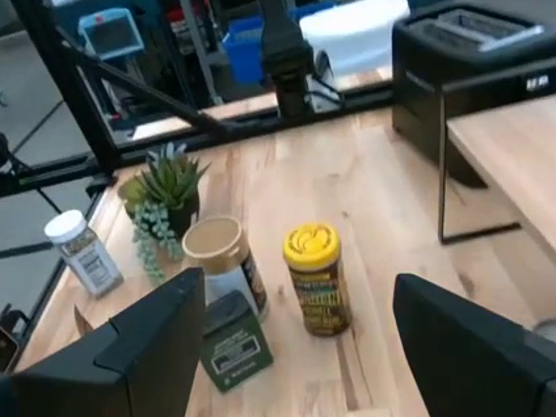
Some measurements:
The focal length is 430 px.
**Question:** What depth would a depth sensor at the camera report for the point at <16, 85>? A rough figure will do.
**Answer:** about 443 cm

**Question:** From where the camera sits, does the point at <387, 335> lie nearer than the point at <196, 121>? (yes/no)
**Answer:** yes

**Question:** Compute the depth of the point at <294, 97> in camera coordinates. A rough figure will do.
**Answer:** about 74 cm

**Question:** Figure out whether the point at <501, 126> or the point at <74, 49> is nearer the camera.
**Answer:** the point at <501, 126>

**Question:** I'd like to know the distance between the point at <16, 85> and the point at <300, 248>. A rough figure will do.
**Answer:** about 513 cm

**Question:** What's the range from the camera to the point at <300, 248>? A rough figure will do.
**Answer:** about 35 cm

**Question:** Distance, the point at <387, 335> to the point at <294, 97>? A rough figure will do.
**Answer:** about 47 cm

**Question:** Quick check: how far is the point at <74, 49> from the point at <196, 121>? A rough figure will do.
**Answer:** about 22 cm

